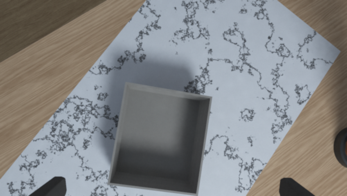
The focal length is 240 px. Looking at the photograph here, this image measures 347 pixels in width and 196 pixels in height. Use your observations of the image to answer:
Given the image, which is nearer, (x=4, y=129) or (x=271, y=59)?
(x=4, y=129)

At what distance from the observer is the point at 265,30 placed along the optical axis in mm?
504

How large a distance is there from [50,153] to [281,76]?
0.478 m

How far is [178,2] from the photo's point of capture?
0.486 m

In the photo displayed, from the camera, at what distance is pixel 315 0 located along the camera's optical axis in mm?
523

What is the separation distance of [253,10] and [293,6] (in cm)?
9.0

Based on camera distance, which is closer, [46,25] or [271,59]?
[271,59]

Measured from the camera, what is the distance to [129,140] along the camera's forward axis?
0.453m

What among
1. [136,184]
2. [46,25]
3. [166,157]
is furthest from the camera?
[46,25]

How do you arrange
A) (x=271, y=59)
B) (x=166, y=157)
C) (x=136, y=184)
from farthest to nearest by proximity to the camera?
(x=271, y=59), (x=166, y=157), (x=136, y=184)

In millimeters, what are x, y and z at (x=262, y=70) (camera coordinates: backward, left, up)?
(-497, -184, 56)

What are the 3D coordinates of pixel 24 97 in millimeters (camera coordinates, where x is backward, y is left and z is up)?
(-440, 273, 0)

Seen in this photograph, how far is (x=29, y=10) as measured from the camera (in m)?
1.141

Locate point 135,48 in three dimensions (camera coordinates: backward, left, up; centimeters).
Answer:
(-46.9, 7.4, 9.8)

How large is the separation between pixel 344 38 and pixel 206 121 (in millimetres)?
382

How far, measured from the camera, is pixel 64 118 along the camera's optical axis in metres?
0.445

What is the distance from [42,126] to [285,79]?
0.488 meters

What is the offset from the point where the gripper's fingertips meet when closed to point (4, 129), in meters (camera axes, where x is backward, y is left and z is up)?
(-0.331, 0.304, -0.019)

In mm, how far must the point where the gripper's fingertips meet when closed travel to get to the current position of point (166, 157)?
366

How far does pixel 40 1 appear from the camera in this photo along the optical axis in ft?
3.771

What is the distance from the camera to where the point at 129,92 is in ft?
1.507

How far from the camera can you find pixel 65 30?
0.457 meters

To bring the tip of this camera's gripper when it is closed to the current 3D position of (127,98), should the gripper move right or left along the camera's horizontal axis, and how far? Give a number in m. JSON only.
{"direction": "left", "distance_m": 0.082}

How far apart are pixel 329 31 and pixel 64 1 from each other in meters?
1.124

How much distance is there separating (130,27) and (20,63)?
214 mm

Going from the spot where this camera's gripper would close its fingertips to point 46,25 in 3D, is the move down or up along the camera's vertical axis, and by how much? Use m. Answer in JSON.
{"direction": "up", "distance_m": 0.385}
